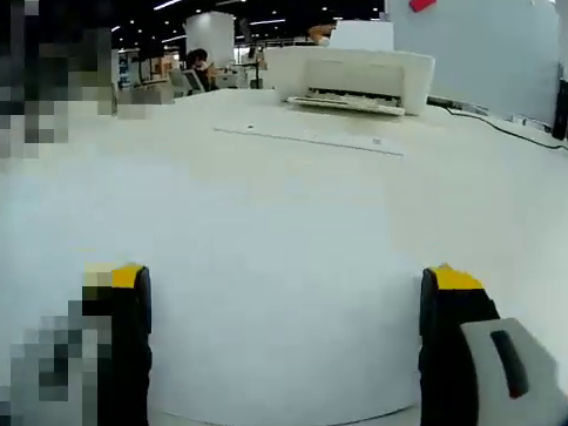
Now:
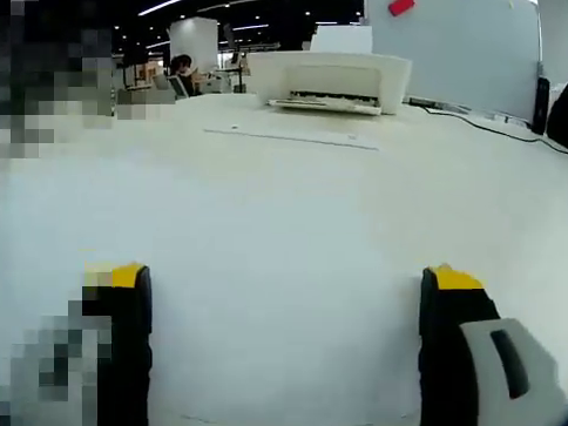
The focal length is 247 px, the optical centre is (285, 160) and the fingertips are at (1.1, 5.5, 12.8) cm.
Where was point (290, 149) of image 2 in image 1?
[309, 152]
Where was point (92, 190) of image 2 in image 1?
[93, 195]
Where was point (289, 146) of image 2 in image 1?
[308, 148]
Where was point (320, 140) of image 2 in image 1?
[338, 141]
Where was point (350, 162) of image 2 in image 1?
[366, 164]
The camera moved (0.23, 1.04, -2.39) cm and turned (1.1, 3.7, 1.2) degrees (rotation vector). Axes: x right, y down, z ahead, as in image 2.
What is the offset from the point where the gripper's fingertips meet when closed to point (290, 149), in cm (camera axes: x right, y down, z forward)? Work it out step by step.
Same point in image 1: (309, 152)
Lens distortion: small
Corrected for the turn = (309, 152) rotated by (-1.1, -3.7, -1.2) degrees = (293, 156)
Parallax in y = 156 − 149 = 7 px, too small to triangulate
Depth by eye ≈ 31.4 cm
Right of the camera = (x − centre x) × depth ÷ focal length = (290 − 285) × 31.4 ÷ 247 = 0.6 cm
Down from the camera = (y − centre y) × depth ÷ focal length = (149 − 160) × 31.4 ÷ 247 = -1.4 cm
From the fingertips = (right, down, depth) − fingertips = (0.6, -1.4, 31.4) − (1.1, 5.5, 12.8) = (-0.5, -6.9, 18.6) cm
Would closing now pinch that exact spot? no
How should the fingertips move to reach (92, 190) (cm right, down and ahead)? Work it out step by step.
Same point in image 1: (93, 195)
Lens distortion: too large to triangulate
Depth by eye ≈ 19.5 cm
Right of the camera ≈ -19.8 cm
Down from the camera ≈ 3.1 cm
From the fingertips = (right, down, depth) − fingertips = (-19.8, 3.1, 19.5) − (1.1, 5.5, 12.8) = (-20.9, -2.4, 6.7) cm
Would closing now pinch that exact spot? no
